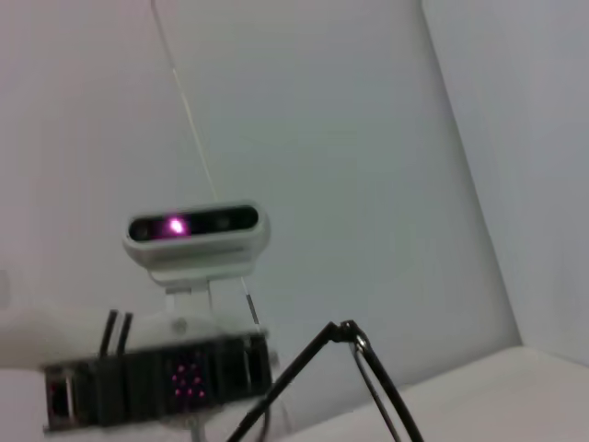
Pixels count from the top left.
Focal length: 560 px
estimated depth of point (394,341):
88.5 centimeters.
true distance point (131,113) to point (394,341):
52.0 centimeters.
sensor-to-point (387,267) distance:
87.3 centimeters.
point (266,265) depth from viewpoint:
81.8 centimeters.
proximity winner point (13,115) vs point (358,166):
Point (13,115).
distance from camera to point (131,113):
75.3 centimeters.
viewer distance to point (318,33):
81.7 centimeters.
